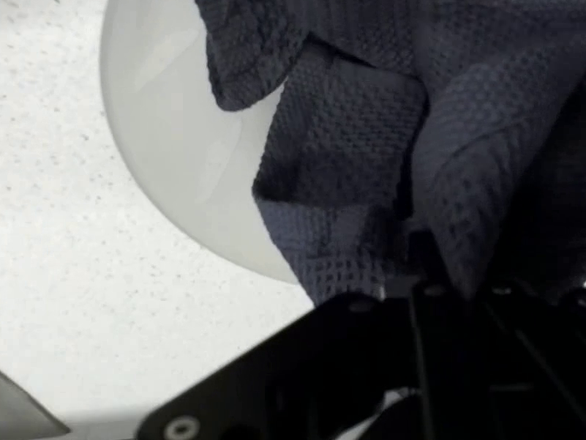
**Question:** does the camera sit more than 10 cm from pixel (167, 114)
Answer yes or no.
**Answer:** yes

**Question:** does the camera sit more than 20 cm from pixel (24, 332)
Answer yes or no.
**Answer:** yes

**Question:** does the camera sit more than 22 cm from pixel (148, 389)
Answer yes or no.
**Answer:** yes

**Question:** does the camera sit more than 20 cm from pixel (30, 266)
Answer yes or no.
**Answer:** yes

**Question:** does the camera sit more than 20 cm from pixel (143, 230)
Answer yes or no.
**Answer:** yes

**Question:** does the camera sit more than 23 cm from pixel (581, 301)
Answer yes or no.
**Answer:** no

